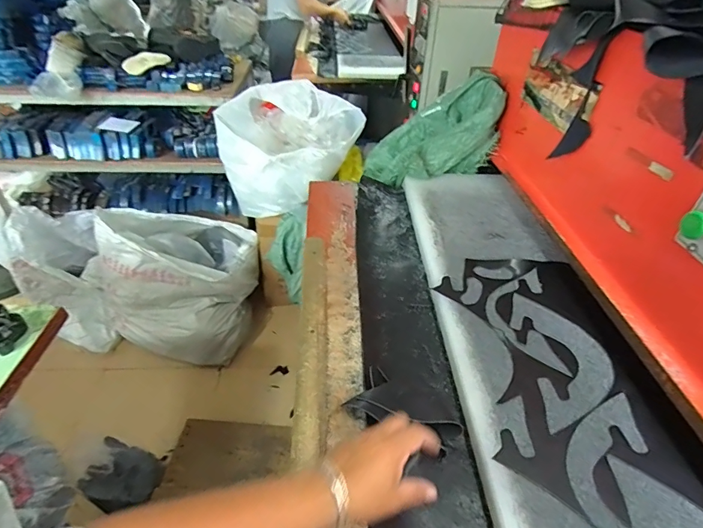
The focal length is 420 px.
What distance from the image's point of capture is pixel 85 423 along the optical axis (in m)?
1.660

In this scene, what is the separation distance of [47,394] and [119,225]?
2.304 ft

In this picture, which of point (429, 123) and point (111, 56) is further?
point (111, 56)

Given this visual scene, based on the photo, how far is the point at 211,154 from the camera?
1.832 metres

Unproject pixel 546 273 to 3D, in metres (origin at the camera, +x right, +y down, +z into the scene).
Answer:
(0.358, 0.018, 0.774)

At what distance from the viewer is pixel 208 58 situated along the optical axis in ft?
6.211

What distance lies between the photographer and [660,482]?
494 mm

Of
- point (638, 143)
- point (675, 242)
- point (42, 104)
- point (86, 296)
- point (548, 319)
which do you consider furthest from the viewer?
point (86, 296)

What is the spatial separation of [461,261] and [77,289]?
1.663 m

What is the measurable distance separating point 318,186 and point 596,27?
63.6 cm

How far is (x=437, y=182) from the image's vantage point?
1.059 metres

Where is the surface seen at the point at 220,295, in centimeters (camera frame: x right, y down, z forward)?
(-56.3, 13.5, 180.4)

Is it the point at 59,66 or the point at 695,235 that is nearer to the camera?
the point at 695,235

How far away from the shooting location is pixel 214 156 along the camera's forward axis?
72.76 inches

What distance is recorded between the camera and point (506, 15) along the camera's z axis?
0.972 meters

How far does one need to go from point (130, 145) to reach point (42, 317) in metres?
0.998

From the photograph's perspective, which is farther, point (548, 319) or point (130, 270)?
point (130, 270)

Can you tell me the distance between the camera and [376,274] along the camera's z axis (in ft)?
2.690

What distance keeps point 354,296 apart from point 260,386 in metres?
1.381

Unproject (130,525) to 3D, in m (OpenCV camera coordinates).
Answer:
(-0.170, 0.201, 0.324)

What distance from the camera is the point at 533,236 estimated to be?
0.881 meters

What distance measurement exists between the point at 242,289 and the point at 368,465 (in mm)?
1571

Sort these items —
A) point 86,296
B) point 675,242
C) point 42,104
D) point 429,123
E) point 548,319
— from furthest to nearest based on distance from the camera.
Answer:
point 86,296 → point 42,104 → point 429,123 → point 548,319 → point 675,242
